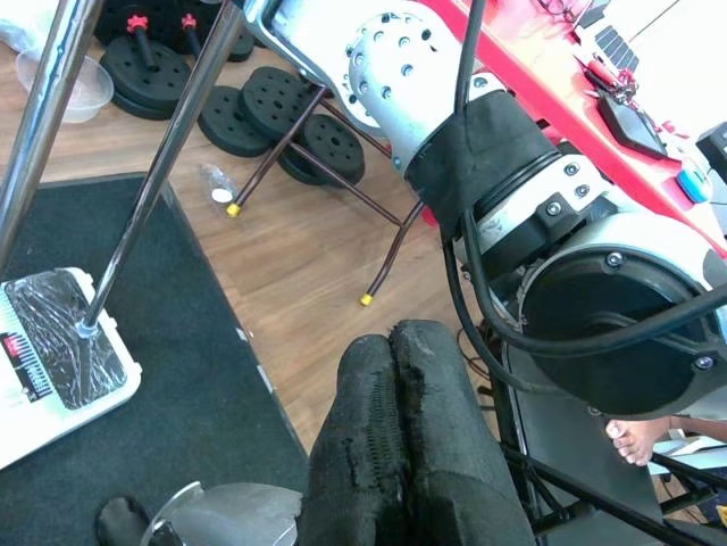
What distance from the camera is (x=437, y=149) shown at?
0.199 metres

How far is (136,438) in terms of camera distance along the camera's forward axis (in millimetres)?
718

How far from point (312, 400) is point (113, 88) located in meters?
0.756

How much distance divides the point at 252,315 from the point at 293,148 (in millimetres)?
393

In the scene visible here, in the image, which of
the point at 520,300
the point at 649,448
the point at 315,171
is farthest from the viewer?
the point at 315,171

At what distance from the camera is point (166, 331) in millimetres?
819

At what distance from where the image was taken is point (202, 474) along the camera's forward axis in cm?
75.2

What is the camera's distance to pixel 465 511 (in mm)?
61

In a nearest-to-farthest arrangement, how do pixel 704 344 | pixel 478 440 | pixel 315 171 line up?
pixel 478 440
pixel 704 344
pixel 315 171

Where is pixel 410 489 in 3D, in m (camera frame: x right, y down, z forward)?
(0.005, 0.031, 0.063)

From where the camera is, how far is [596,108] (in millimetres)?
780

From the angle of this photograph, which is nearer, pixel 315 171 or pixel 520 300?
pixel 520 300

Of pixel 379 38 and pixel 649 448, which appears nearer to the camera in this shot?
pixel 379 38

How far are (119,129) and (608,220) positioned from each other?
101.5 centimetres

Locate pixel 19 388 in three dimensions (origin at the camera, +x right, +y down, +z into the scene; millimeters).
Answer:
(-513, 177, 647)

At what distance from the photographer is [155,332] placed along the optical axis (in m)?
0.806

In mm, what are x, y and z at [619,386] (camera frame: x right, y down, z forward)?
(91, 45, 171)

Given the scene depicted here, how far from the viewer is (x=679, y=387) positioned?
158 mm

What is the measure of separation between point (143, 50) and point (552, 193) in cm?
103.8

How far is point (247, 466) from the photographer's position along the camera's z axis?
0.797 metres

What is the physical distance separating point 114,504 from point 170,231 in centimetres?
48.5

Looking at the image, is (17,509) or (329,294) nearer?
(17,509)

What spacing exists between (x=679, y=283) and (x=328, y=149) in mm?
1077
